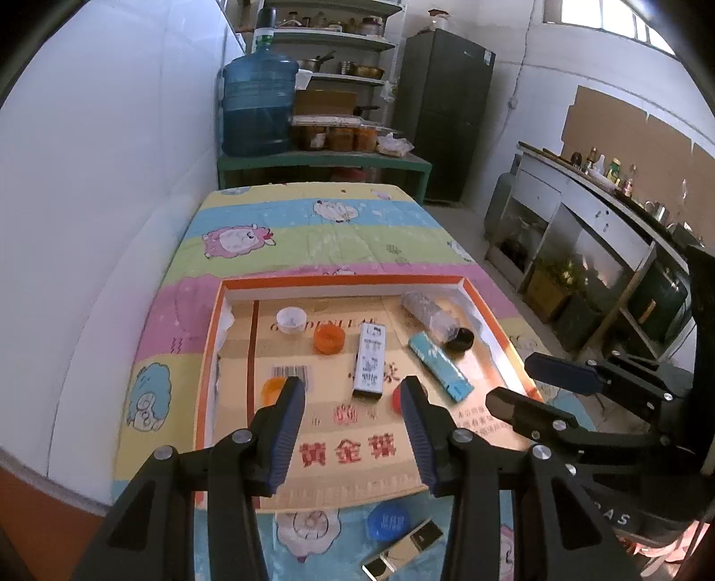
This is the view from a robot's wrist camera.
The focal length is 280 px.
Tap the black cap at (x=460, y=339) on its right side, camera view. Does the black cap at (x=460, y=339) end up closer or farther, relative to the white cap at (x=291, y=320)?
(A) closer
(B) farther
A
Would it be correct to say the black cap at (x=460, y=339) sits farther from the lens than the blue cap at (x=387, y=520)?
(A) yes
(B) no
A
